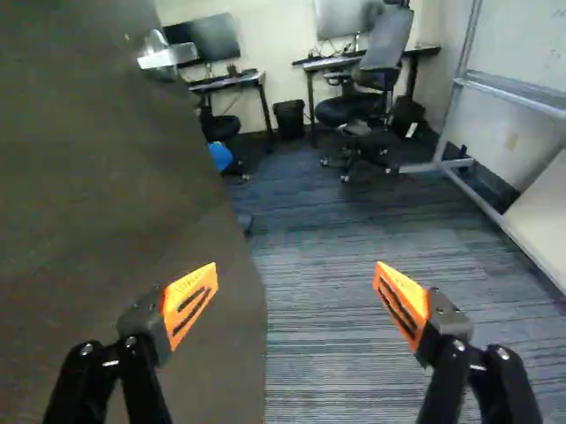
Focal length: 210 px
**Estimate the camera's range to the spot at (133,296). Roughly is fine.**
It's about 0.28 meters away.

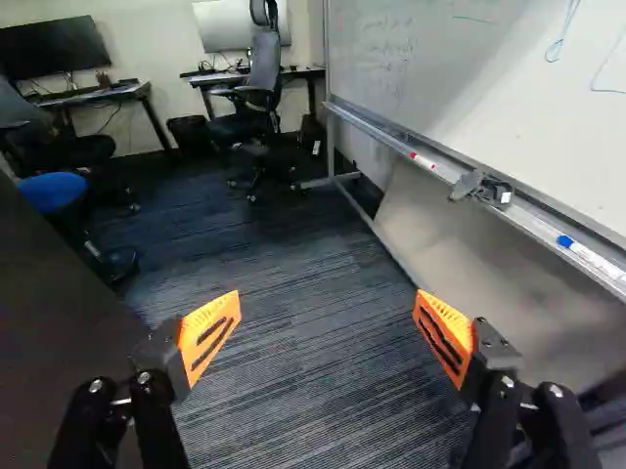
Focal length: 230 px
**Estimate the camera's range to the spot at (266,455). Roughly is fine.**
It's about 0.76 meters away.

